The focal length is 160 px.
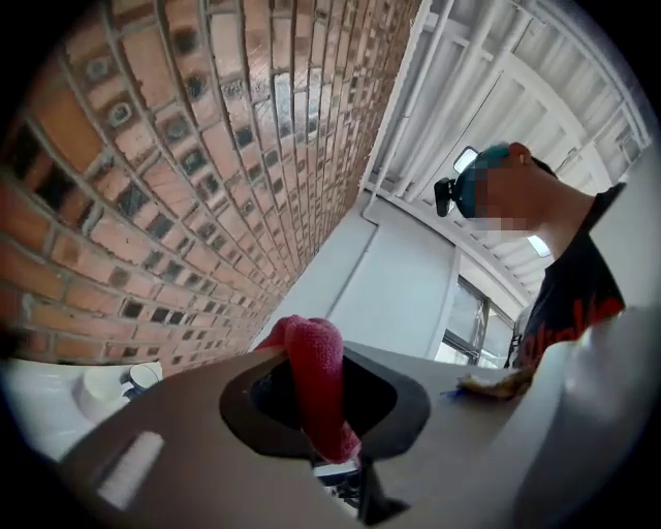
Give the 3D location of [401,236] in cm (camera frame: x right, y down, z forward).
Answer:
(71.5, -29.5, 155.3)

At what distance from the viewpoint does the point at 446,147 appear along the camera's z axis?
86.8cm

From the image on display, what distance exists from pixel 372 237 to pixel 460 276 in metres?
1.435

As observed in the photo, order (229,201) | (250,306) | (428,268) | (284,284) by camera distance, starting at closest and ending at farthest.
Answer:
(229,201) < (250,306) < (284,284) < (428,268)

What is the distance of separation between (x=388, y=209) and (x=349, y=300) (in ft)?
3.700

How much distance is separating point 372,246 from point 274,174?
3.913ft

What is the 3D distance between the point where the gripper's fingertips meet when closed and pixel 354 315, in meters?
1.174

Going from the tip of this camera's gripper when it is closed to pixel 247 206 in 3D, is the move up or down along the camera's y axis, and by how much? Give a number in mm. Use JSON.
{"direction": "up", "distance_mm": 214}

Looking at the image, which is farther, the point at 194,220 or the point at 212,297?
the point at 212,297

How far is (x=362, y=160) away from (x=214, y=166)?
1.061 metres

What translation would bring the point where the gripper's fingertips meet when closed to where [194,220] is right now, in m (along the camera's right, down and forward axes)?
(-0.302, -0.146, 0.152)

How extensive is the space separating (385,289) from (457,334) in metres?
1.277

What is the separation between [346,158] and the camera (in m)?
0.773

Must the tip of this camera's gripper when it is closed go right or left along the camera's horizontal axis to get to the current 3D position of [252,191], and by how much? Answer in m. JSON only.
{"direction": "left", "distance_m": 0.224}

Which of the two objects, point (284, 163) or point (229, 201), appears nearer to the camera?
point (229, 201)

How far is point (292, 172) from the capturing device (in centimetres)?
47.0

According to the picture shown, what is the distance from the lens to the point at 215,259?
1.235 feet

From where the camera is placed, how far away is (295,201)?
0.603m

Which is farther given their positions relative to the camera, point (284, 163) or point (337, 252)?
point (337, 252)

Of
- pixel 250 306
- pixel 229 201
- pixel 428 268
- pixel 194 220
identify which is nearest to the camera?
pixel 194 220

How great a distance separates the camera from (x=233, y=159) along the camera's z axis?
0.265m

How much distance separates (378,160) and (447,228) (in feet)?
3.589

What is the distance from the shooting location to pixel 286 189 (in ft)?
1.647

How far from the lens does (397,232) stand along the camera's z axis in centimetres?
156.2

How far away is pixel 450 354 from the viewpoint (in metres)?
1.447

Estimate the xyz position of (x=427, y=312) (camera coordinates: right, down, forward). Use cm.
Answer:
(86.1, 44.6, 127.6)

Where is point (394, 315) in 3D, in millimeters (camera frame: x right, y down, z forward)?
(516, 439, 1243)
